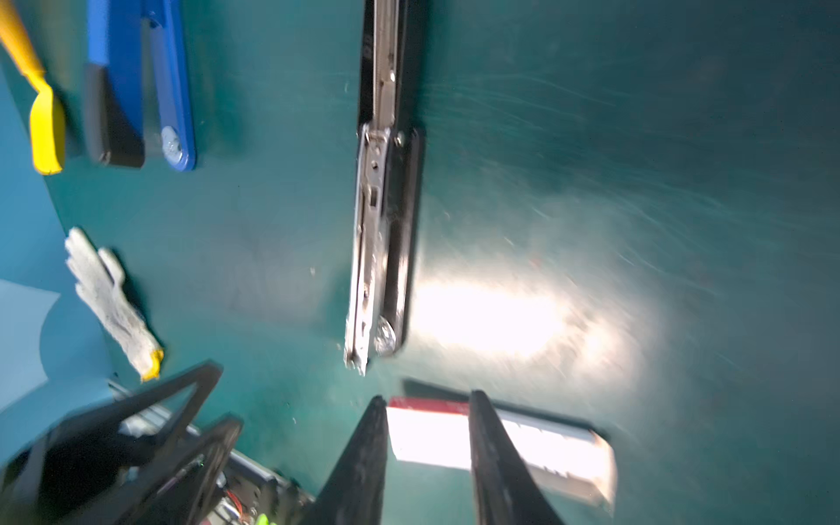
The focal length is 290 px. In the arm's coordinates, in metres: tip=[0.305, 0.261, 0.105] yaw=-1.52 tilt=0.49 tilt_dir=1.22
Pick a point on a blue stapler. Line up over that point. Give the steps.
Blue stapler: at (124, 143)
Spot straight below the gripper: (487, 290)
Offset right in the image ≈ -0.257 m
Offset up in the image ≈ 0.079 m
Image right, in the arm's axes = (cos(yaw), sin(yaw)) = (cos(-1.52), sin(-1.52)) = (0.051, -0.999)
Image up, in the arm's axes = (-sin(yaw), cos(yaw)) = (0.999, 0.051)
Move = offset right × image right + offset up × image up = -0.257 × (0.051, -0.999) + 0.079 × (0.999, 0.051) = (0.066, 0.261) m
Goal = tip + move = (0.305, 0.261) + (0.066, 0.261) = (0.371, 0.522) m
Length of the move = √(0.066² + 0.261²) = 0.269 m
Lined up before moving (within 0.02 m)? 0.269 ≥ 0.02, so no
